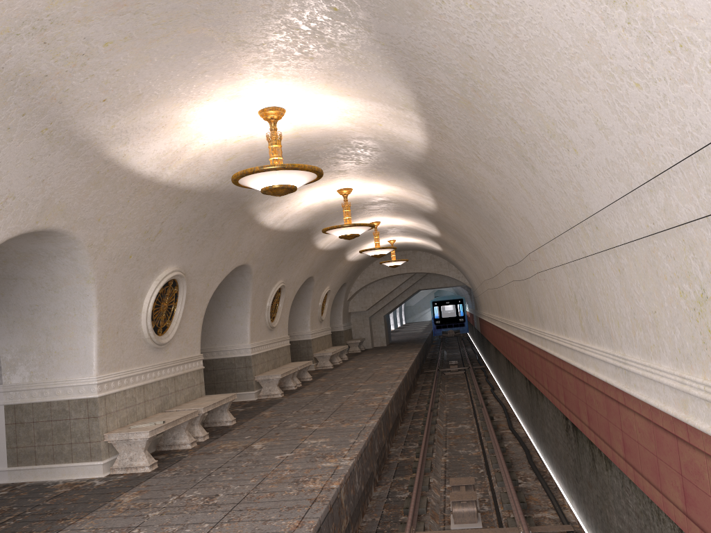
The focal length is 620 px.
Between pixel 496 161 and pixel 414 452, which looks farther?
pixel 414 452

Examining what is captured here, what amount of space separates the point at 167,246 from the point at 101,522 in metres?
4.05

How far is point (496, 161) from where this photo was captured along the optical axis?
5577mm

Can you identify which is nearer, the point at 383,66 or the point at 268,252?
the point at 383,66

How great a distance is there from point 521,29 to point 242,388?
11670 millimetres

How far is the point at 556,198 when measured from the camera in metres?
4.66

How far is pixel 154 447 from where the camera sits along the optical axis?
890 cm

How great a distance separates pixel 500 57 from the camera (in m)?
3.53

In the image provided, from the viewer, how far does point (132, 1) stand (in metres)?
4.26

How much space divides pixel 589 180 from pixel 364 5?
1.82 metres

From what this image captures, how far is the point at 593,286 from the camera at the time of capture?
4.73 metres

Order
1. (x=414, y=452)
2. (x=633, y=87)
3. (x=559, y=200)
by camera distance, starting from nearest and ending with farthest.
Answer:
(x=633, y=87), (x=559, y=200), (x=414, y=452)

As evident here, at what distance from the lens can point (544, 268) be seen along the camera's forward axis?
6.64 m

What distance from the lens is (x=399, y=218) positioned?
15.6 metres

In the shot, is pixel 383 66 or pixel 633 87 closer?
pixel 633 87

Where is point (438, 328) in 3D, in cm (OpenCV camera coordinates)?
(512, 383, 3797)

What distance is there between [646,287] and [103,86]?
445 centimetres

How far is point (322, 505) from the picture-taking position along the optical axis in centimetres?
557

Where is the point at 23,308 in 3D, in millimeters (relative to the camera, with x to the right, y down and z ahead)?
(-4133, 524, 7676)

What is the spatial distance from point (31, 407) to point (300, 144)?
4813 mm

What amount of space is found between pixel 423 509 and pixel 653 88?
6.92 metres

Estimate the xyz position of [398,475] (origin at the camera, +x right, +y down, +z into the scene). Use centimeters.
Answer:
(71, 342, 1006)

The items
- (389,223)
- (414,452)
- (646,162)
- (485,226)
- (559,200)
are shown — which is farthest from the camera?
(389,223)
